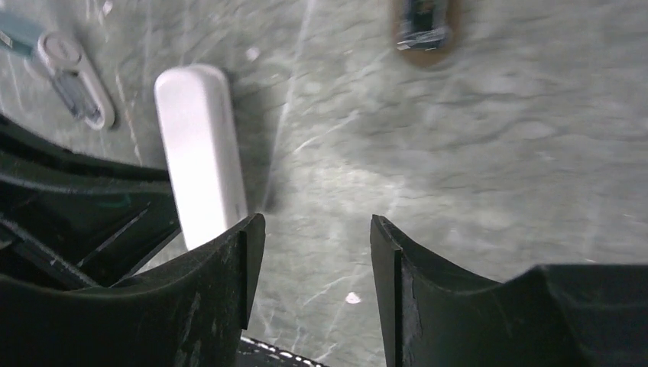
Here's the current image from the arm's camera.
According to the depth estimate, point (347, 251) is 20 cm from the camera.
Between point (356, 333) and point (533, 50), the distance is 19 cm.
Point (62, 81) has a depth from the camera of 23 cm.
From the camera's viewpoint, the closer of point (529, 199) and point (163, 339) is point (163, 339).
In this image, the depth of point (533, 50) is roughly 13 cm.
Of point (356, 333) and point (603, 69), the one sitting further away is point (356, 333).
